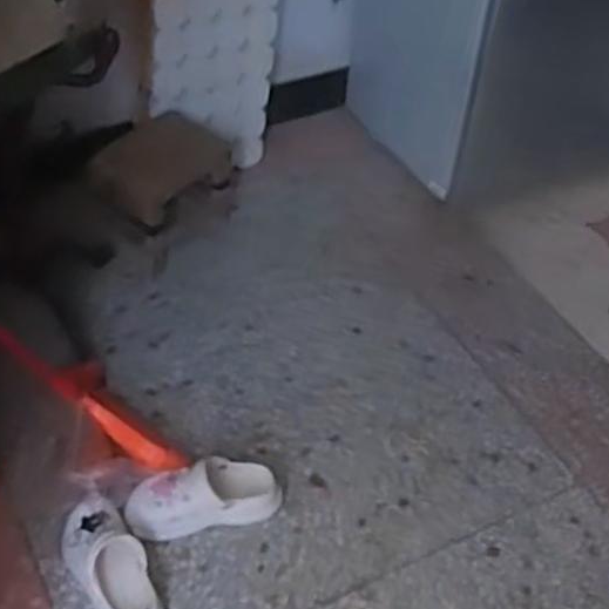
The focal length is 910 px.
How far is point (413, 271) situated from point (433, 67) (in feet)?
1.865

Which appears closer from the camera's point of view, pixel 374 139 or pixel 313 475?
pixel 313 475

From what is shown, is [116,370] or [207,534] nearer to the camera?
[207,534]

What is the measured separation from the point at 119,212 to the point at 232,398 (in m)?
0.453

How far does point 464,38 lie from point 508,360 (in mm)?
832

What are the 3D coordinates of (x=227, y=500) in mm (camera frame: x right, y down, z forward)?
(-131, 332, 1519)

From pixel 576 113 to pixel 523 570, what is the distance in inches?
45.63

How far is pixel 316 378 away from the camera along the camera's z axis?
1835mm

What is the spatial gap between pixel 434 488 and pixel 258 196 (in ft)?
2.928

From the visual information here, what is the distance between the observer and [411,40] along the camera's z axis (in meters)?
2.274

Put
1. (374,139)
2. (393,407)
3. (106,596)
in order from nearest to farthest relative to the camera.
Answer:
(106,596) < (393,407) < (374,139)

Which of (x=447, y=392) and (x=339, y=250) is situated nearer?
(x=447, y=392)

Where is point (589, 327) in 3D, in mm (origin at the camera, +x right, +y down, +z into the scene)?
(613, 52, 1976)

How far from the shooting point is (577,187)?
2255mm

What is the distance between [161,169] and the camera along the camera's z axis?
1918 millimetres

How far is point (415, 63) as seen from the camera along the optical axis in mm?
2296

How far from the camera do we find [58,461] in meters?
1.653

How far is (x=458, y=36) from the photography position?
2.242 metres

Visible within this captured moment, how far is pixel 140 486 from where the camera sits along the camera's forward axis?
61.00 inches

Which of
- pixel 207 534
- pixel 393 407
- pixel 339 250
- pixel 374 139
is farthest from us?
pixel 374 139

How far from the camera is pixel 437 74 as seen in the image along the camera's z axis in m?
2.292

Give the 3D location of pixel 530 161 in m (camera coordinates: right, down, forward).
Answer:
(0.539, -0.339, 2.204)

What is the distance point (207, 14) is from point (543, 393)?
40.78 inches
